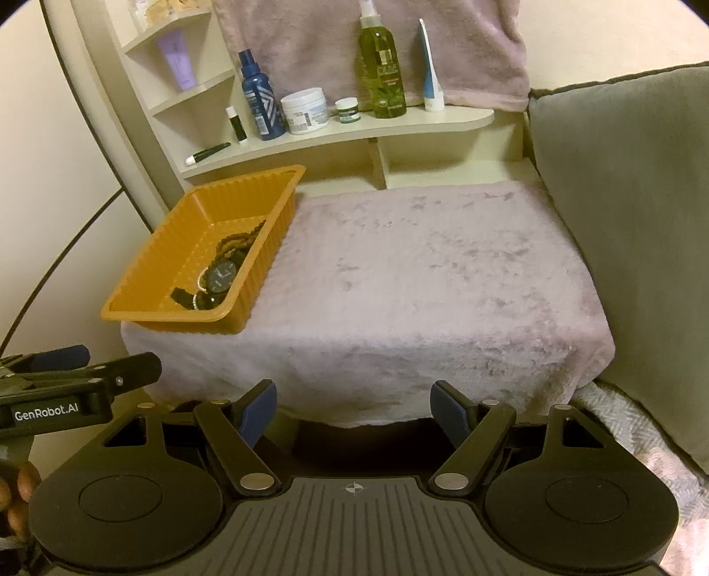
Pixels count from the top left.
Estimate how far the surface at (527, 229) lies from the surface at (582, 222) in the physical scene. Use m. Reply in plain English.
Taking depth into account, the surface at (582, 222) and the surface at (527, 229) are 0.070 metres apart.
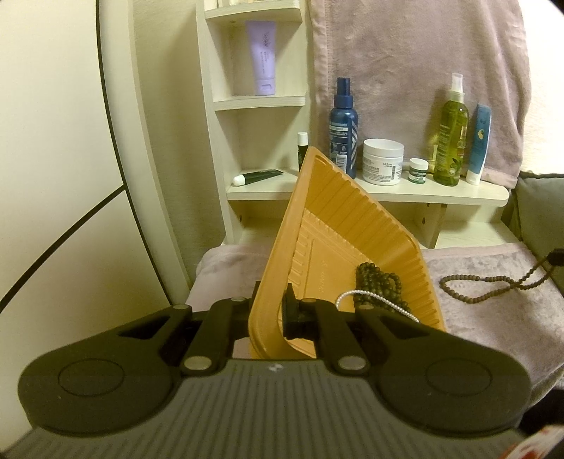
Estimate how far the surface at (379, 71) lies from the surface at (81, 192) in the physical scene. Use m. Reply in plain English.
Taking depth into account, the surface at (81, 192) and the surface at (379, 71) are 0.490 metres apart.
